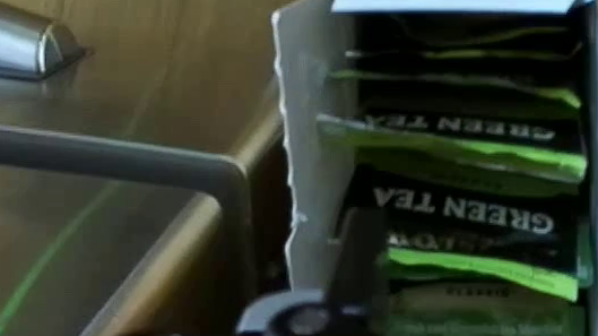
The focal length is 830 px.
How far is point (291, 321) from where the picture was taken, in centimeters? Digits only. 11.7
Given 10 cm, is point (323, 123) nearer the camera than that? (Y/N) N
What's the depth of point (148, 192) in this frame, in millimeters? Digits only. 263
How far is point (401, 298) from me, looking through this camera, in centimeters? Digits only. 25.3
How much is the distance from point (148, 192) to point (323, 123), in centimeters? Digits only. 7.9
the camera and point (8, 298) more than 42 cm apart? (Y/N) N
